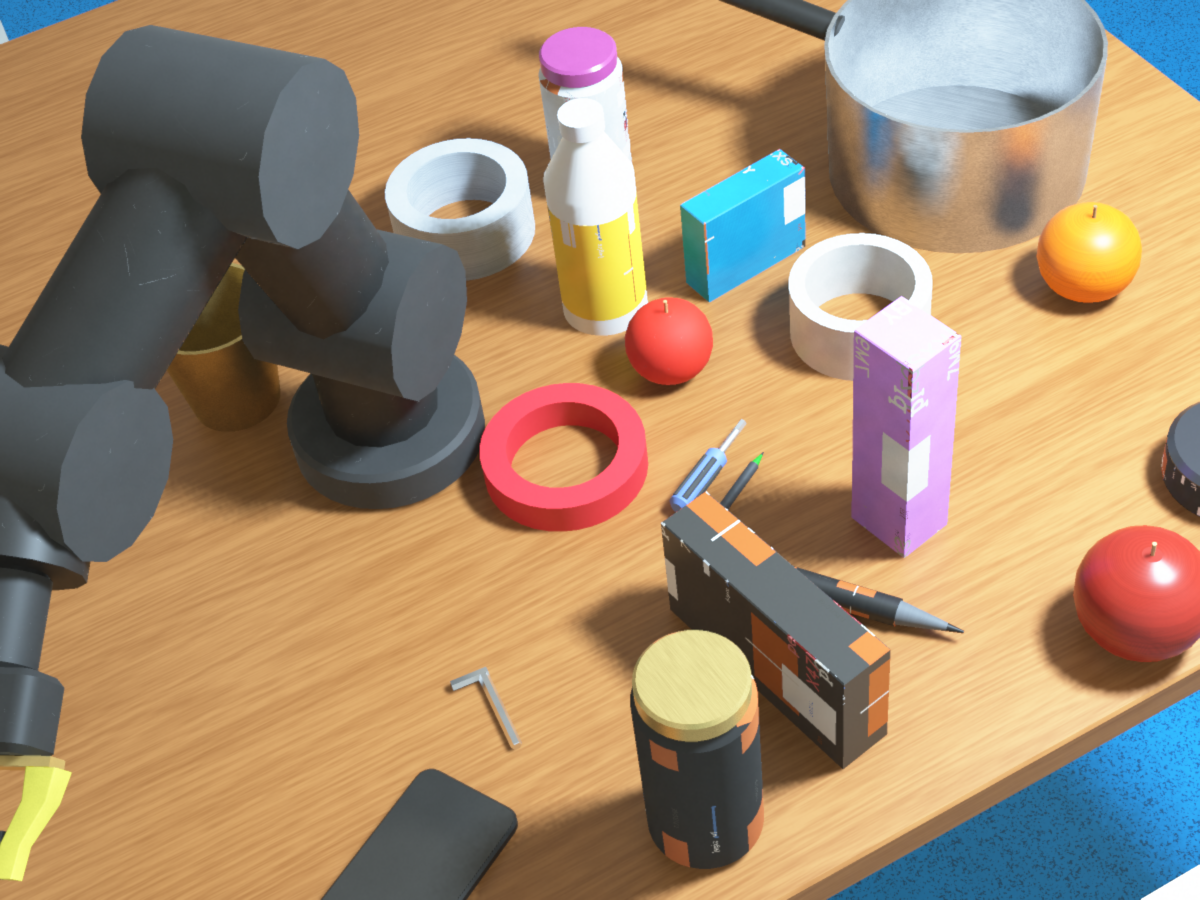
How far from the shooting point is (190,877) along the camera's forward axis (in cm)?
106.8

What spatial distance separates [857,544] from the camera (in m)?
1.181

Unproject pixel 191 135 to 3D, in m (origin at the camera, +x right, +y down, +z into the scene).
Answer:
(-0.210, -0.161, 0.946)

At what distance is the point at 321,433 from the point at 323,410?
1.6cm

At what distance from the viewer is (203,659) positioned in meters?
1.170

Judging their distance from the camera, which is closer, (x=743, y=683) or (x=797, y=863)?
(x=743, y=683)

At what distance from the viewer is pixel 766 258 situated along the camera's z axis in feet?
4.418

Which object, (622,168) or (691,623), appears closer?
(691,623)

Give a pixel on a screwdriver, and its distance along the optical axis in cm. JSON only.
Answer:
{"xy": [704, 471], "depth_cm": 121.2}

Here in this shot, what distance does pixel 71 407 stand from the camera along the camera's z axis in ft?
3.132

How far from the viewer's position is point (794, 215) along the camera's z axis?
52.60 inches

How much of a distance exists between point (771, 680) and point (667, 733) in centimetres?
16.3

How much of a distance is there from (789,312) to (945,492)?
0.736ft

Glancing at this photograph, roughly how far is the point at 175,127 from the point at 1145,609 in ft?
1.961

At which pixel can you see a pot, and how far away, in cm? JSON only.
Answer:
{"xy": [961, 89], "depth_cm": 146.4}

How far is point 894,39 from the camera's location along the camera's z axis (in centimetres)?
142.7

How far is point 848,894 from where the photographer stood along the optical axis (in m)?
2.005

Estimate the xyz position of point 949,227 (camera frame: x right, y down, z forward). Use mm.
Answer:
(252, -160, 1329)

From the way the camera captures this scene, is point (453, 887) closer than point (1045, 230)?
Yes
